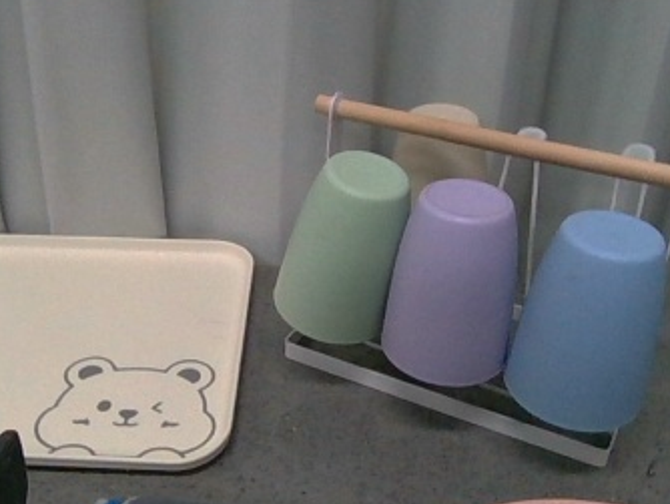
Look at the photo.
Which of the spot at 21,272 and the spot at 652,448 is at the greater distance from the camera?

the spot at 21,272

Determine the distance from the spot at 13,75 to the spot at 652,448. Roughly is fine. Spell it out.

fifty-four centimetres

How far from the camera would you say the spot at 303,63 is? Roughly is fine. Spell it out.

sixty-one centimetres

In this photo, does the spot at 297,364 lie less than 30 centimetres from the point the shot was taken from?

no

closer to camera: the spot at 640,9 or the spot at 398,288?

the spot at 398,288

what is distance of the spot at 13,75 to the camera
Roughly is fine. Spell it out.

sixty-three centimetres

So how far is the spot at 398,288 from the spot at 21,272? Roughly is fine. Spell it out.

thirty-five centimetres

